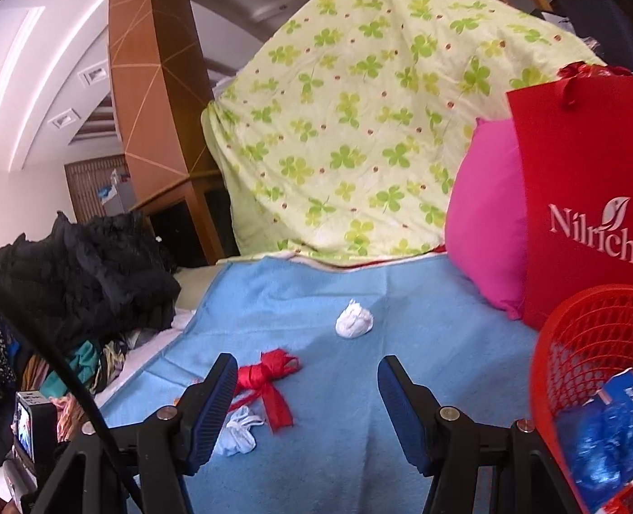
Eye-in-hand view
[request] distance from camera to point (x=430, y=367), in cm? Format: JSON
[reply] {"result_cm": 31.5}
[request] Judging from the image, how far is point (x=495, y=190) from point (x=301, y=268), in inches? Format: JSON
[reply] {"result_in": 20.9}
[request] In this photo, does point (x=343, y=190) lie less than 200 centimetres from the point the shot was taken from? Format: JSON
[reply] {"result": true}
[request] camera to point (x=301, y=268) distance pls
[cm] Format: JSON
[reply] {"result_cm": 76.4}
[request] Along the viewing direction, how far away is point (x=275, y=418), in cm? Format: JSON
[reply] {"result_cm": 29.2}
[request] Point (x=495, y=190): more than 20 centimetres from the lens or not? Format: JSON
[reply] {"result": true}
